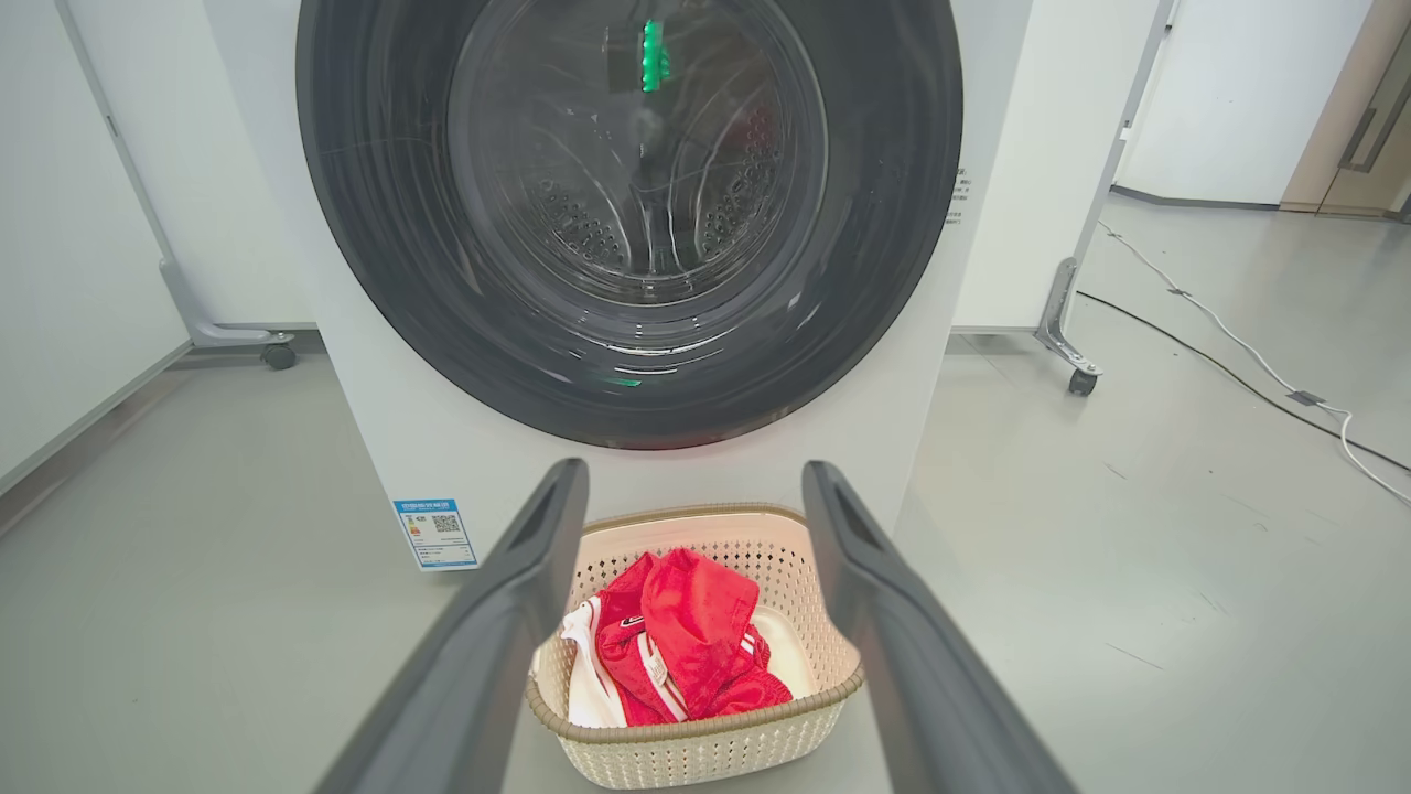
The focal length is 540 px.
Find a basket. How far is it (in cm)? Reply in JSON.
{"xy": [707, 750], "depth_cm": 38.8}
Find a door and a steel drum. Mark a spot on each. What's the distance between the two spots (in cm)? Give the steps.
Door: at (363, 255), depth ≈ 40.0 cm
Steel drum: at (639, 210), depth ≈ 46.9 cm
Gap across the image ≈ 21.1 cm
Depth gap = 46.9 − 40.0 = 6.9 cm
Distance = √(gap across the image² + depth gap²) = √(21.1² + 6.9²) = 22.2 cm
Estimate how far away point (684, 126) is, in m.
0.429
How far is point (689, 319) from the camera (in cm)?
49.9
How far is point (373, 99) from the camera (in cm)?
35.4
